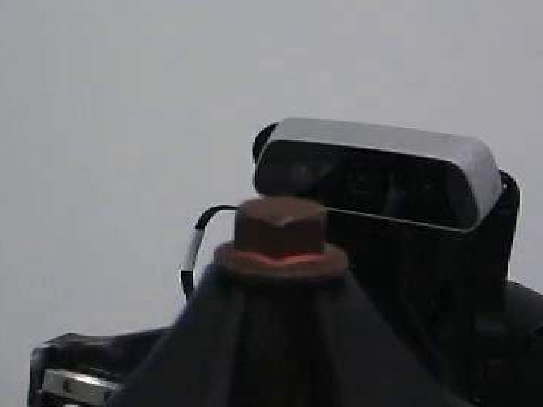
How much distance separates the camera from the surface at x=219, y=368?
~8.8 cm
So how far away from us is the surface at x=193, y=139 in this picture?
~62.7 cm
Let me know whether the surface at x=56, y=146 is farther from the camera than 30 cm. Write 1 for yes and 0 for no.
1
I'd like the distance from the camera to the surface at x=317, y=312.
~10.4 cm
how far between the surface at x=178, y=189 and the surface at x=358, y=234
~41.0 cm
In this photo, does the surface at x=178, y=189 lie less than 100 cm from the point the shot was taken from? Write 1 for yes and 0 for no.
1
